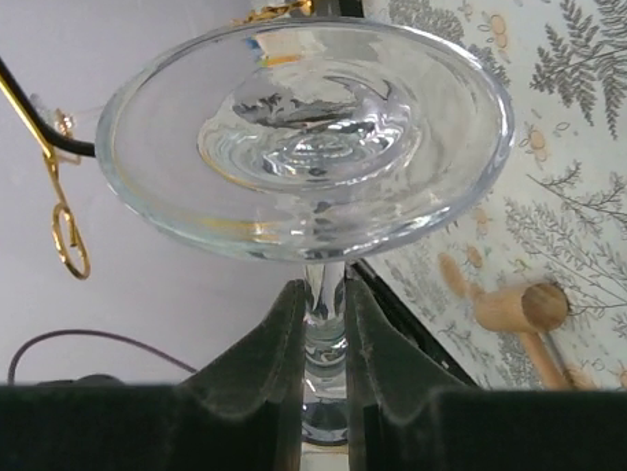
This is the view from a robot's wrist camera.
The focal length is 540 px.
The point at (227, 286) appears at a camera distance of 94.3 cm.
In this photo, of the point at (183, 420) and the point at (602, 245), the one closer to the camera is the point at (183, 420).
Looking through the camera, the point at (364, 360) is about 8.8 cm away.
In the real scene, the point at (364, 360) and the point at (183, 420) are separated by 5.8 cm, point to point.
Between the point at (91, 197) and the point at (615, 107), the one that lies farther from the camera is the point at (91, 197).
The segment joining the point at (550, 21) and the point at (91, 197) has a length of 72.9 cm.
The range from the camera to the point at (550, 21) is 22.4 cm.
